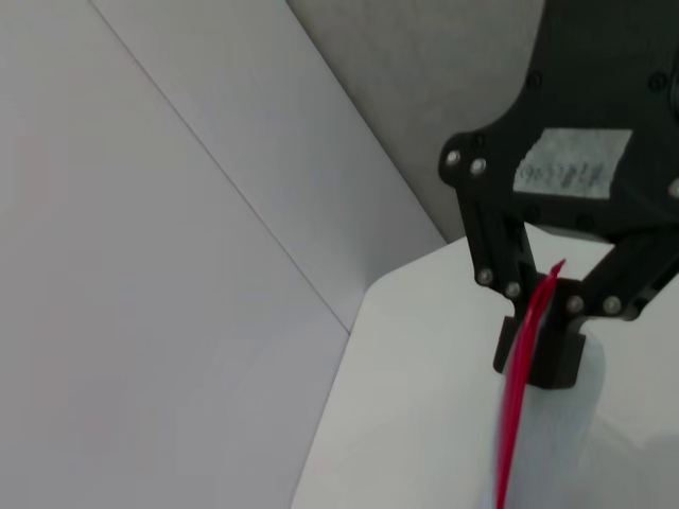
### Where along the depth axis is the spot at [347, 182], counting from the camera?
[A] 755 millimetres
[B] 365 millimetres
A

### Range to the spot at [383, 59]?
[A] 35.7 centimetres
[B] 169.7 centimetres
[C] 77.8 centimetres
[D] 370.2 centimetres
C

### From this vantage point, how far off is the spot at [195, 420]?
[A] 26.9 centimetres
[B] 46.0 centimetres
B

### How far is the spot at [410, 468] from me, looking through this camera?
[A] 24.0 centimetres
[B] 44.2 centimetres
B

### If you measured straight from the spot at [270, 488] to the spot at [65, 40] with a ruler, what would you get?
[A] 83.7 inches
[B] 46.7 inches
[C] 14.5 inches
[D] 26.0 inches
C

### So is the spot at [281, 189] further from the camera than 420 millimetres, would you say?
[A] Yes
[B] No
A

